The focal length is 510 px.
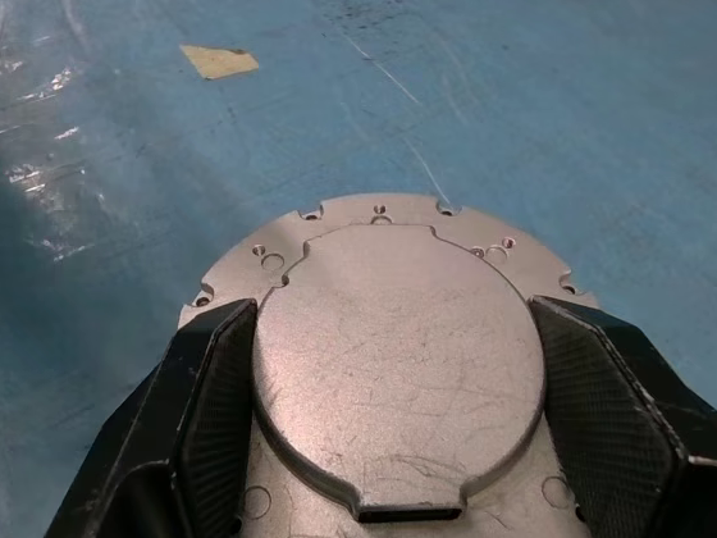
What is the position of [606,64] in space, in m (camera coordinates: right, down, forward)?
(0.115, -0.095, 0.239)

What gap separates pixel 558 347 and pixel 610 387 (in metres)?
0.017

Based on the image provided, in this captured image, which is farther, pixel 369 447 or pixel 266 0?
pixel 266 0

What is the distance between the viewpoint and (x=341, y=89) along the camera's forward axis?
210 mm

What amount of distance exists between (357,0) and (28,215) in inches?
7.30

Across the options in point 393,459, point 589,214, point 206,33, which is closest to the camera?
point 393,459

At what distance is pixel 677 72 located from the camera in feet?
0.790

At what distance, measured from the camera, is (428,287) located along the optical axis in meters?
0.102

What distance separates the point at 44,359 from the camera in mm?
131

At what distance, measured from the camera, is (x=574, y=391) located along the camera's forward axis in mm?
85

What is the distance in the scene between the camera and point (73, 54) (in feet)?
0.679

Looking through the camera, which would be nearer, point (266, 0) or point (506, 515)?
point (506, 515)

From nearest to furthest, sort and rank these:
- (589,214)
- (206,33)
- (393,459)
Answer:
(393,459)
(589,214)
(206,33)

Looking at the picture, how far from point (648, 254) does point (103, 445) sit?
0.572 ft

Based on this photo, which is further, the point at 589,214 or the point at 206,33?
the point at 206,33

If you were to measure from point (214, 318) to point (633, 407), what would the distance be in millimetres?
67

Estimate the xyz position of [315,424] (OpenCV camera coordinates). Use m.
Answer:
(-0.007, 0.026, 0.084)

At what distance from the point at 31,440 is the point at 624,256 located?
0.183 meters

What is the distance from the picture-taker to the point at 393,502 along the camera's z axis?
0.249 ft

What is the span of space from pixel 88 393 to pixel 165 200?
2.69 inches

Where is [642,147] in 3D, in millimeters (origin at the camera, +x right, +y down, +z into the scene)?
(114, -49, 207)

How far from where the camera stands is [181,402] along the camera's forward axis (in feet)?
0.218

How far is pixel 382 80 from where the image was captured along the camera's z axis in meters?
0.217
